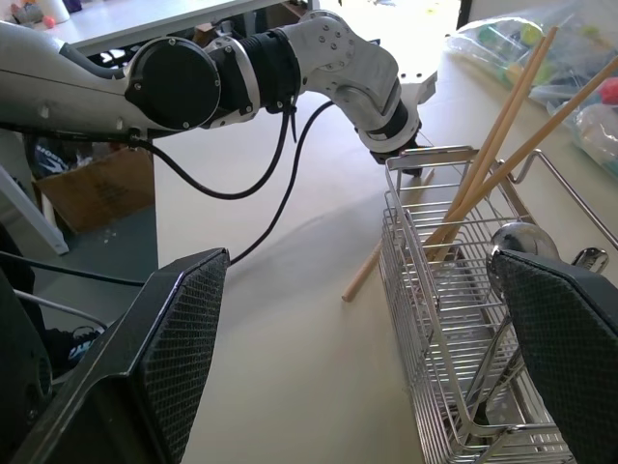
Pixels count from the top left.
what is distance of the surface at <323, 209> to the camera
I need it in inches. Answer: Close to 18.6 inches.
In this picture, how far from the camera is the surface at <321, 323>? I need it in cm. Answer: Maybe 36.3 centimeters.
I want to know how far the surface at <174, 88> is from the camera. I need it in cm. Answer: About 26.2 centimeters from the camera.
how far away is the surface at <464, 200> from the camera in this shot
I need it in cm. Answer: It's roughly 30.2 centimeters from the lens.
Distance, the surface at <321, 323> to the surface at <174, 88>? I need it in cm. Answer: Around 23.6 centimeters, point to point.
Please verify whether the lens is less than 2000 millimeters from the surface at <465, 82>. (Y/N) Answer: Y.
